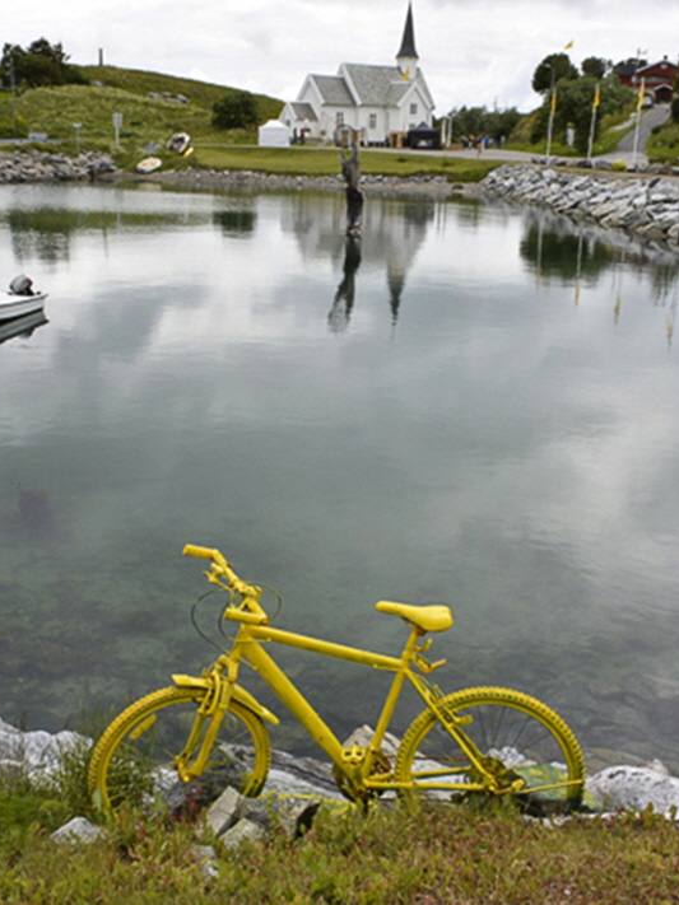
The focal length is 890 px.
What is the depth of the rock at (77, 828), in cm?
472.3
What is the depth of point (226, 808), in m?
4.953
